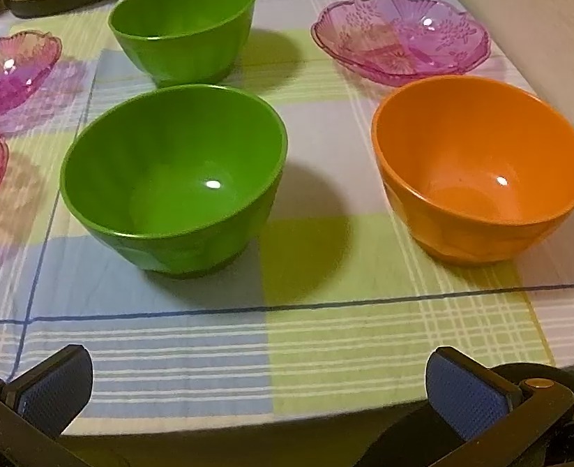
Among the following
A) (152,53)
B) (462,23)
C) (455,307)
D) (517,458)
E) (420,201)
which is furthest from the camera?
(462,23)

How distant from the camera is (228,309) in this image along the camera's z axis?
0.34m

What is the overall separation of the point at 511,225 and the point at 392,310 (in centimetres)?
9.8

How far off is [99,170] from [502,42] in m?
0.47

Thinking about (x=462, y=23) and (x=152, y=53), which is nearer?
(x=152, y=53)

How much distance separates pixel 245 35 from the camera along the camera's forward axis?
0.48 m

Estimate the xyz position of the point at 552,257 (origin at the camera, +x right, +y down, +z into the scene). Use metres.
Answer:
(0.194, 0.018, 0.345)

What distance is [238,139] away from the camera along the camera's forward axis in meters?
0.37

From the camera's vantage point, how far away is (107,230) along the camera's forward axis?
27.9cm

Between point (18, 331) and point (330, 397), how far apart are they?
221 millimetres

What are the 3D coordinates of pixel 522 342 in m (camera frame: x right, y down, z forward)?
(0.151, 0.070, 0.306)

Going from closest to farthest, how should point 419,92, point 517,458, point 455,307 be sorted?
point 517,458 < point 455,307 < point 419,92

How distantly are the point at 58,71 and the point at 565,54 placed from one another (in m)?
0.56

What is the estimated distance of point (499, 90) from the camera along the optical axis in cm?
35.6

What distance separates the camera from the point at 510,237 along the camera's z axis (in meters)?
0.28

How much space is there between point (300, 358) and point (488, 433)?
243 mm

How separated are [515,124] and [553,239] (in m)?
0.09

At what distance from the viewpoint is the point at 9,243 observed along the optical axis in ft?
1.27

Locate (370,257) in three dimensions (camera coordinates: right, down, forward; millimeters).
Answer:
(58, 16, 356)

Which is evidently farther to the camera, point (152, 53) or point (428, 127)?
point (152, 53)

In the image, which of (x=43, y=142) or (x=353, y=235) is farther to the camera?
(x=43, y=142)

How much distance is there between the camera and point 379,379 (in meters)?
0.30

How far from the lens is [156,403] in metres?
0.29
